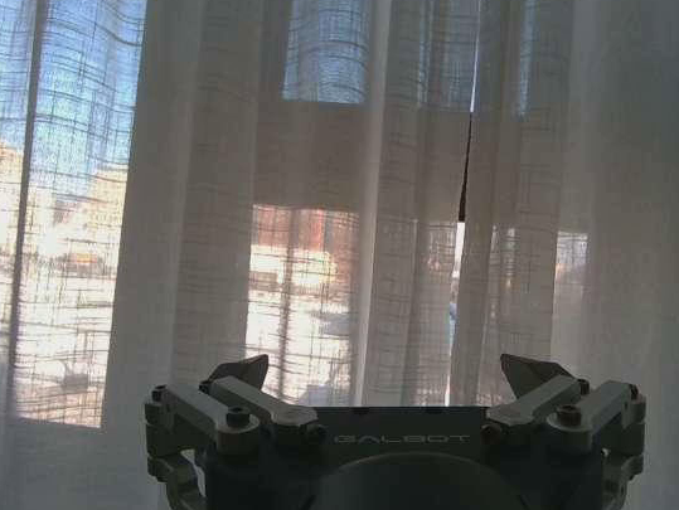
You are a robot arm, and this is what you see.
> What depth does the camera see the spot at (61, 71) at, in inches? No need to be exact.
48 inches
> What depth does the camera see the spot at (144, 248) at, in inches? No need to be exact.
49 inches
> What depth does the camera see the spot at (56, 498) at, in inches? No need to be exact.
49 inches
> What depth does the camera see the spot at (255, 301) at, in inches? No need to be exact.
48 inches
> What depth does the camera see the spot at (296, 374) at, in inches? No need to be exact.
48 inches
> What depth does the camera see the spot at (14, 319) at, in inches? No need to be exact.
49 inches
